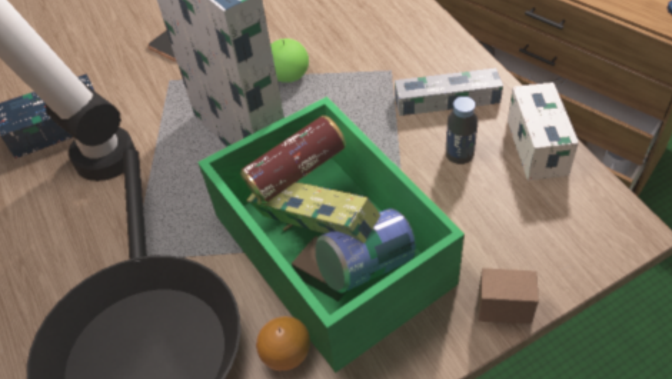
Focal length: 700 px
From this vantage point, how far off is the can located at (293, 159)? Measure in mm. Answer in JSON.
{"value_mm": 908}
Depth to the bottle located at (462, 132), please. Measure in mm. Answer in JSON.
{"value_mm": 1004}
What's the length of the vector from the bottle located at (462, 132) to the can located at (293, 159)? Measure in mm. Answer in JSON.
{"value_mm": 260}
